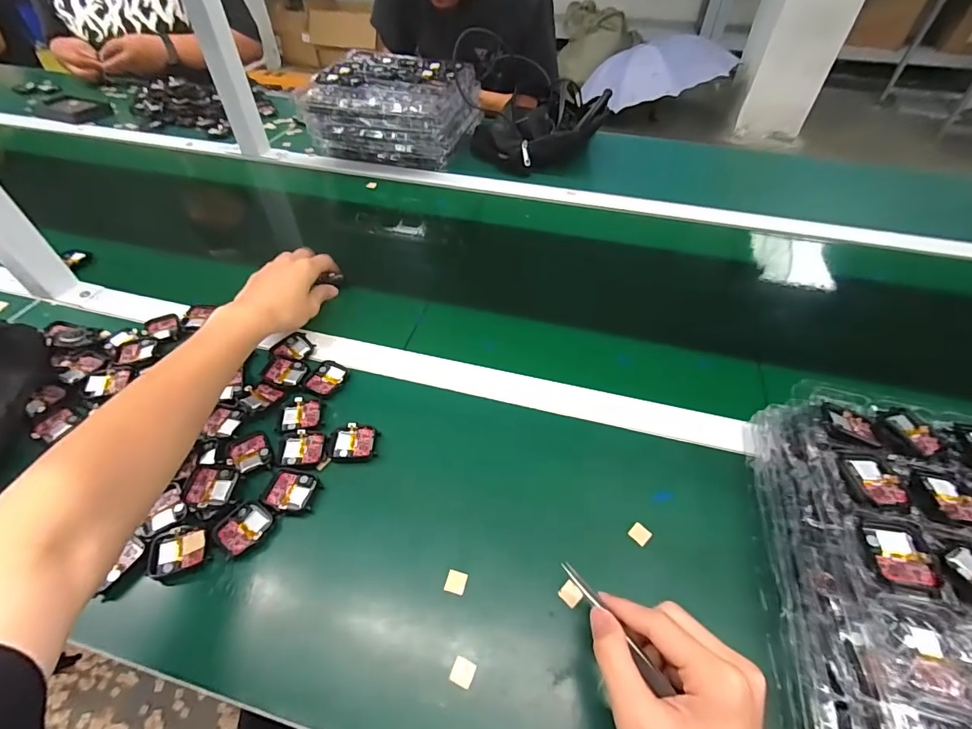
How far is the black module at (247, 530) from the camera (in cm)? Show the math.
Endpoints: (222, 549), (265, 507)
Physical size: about 5.2 cm
Apparent size = sqrt((265 - 222)^2 + (549 - 507)^2) = 60 px
Focal length: about 440 px
Depth = focal length * physical size / apparent size = 440 * 5.2 / 60 = 38.1 cm
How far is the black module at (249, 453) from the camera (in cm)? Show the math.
Endpoints: (226, 462), (270, 446)
Physical size: about 4.5 cm
Apparent size = sqrt((270 - 226)^2 + (462 - 446)^2) = 47 px
Depth = focal length * physical size / apparent size = 440 * 4.5 / 47 = 42.1 cm
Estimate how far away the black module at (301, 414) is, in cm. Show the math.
Endpoints: (282, 414), (322, 414)
Physical size: about 4.1 cm
Apparent size = 322 - 282 = 40 px
Depth = focal length * physical size / apparent size = 440 * 4.1 / 40 = 45.1 cm
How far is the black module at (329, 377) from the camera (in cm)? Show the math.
Endpoints: (340, 364), (313, 395)
Physical size: about 4.5 cm
Apparent size = sqrt((340 - 313)^2 + (395 - 364)^2) = 41 px
Depth = focal length * physical size / apparent size = 440 * 4.5 / 41 = 48.3 cm
